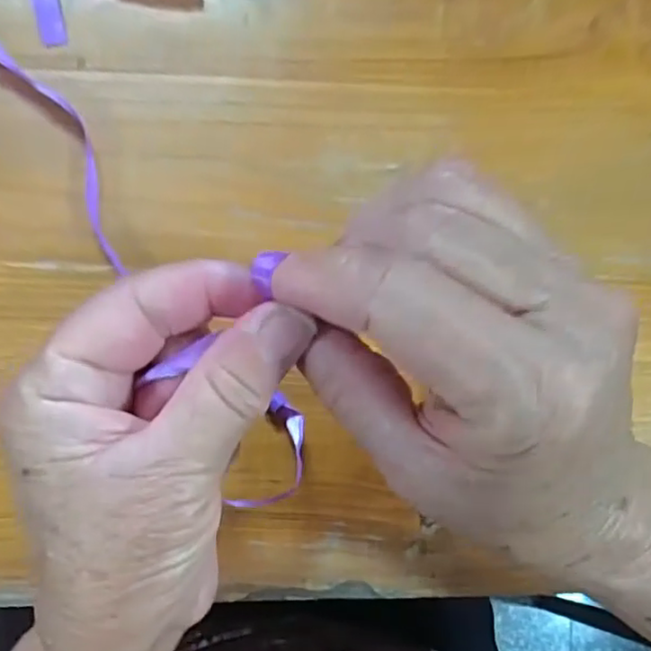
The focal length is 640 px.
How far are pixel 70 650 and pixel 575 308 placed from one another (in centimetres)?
15.9

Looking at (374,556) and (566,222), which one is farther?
(566,222)

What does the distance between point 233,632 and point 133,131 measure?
0.315 meters

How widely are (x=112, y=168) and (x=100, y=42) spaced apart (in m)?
0.057

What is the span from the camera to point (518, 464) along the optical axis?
0.474 feet

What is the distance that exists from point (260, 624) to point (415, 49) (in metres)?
0.347

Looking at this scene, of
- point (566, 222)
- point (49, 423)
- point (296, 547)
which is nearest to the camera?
point (49, 423)

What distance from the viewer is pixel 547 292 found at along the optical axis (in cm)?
15.3

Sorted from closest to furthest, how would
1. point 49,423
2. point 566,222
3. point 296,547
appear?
point 49,423 < point 296,547 < point 566,222

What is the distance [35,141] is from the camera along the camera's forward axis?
0.286 m

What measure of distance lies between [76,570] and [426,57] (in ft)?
0.865

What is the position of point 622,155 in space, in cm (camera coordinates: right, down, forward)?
(13.2, -6.9, 32.2)

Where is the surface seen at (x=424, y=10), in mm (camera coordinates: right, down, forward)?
(42, -131, 328)

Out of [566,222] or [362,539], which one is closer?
[362,539]

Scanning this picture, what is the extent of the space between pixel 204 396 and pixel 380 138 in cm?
17.8

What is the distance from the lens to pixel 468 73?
0.321 m

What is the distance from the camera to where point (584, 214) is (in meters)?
0.311

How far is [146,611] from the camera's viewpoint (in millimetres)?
162

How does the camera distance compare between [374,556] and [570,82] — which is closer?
[374,556]

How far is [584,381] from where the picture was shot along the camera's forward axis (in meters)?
0.141

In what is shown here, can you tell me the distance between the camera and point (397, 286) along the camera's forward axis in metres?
0.148

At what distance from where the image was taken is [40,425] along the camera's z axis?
0.536 ft

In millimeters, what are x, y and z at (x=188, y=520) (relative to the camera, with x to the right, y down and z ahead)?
(-36, 52, 160)
